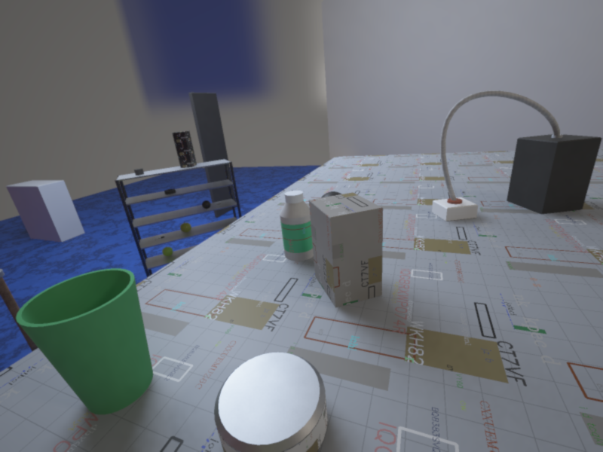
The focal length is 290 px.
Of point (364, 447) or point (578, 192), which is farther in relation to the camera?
point (578, 192)

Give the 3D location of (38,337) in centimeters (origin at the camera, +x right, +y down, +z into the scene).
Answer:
(-19.2, 8.1, 21.1)

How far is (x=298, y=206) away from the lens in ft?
1.516

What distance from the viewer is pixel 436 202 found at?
24.10 inches

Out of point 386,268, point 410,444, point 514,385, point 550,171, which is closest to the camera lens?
point 410,444

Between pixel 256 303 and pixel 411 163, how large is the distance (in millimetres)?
967

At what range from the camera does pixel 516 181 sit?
2.042ft

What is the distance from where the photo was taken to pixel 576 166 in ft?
1.769

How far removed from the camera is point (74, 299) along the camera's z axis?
0.887 feet

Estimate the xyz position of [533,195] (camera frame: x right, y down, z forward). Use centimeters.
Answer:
(46.6, -6.1, 58.4)

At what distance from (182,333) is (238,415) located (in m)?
0.169

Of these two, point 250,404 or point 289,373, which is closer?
point 250,404

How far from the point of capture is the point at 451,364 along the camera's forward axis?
27.1 cm

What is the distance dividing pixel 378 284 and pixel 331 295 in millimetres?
61

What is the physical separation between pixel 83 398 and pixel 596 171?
3.926ft

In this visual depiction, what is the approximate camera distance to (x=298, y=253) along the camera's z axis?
0.481 metres

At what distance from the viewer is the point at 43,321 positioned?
0.245 meters
